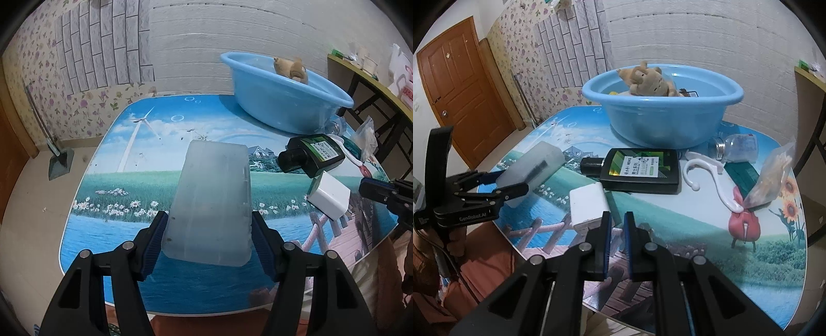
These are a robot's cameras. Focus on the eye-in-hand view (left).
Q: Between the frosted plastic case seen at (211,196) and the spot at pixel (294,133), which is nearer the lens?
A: Between the spot at pixel (294,133) and the frosted plastic case seen at (211,196), the one that comes first in depth is the frosted plastic case seen at (211,196).
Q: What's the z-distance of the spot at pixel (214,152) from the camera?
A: Looking through the camera, the spot at pixel (214,152) is about 14.1 cm away.
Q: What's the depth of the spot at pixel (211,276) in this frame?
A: The estimated depth of the spot at pixel (211,276) from the camera is 10.4 cm.
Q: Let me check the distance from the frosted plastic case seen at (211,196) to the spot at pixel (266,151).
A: The frosted plastic case seen at (211,196) and the spot at pixel (266,151) sit about 12.0 cm from each other.
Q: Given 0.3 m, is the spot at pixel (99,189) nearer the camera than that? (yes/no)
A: yes
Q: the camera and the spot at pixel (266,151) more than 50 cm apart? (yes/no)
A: no
